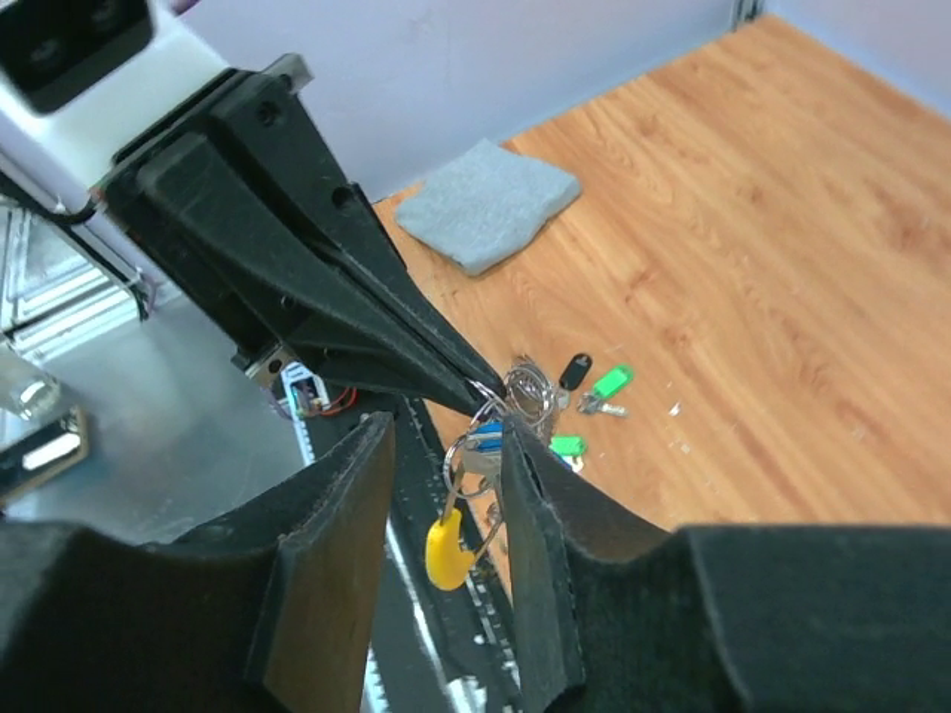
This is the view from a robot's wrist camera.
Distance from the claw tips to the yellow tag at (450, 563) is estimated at 9 cm.
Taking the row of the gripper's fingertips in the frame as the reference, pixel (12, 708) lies below it.
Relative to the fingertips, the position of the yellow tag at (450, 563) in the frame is lower.
